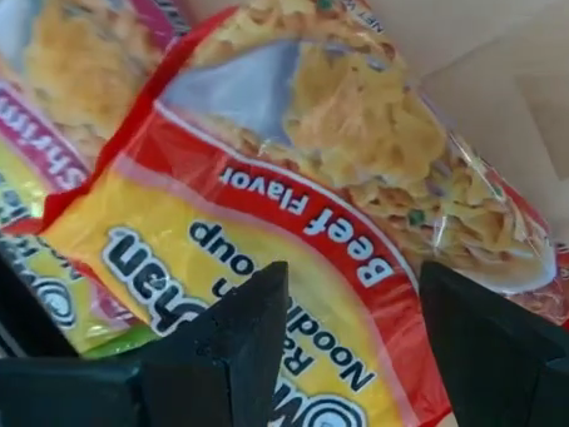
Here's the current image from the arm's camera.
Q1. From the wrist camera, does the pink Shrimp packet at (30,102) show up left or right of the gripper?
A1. Left

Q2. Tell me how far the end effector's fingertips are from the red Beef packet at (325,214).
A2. 18 millimetres

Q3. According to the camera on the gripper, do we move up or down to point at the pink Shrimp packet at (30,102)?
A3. Up

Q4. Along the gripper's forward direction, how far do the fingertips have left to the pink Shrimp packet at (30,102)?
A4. 36 millimetres

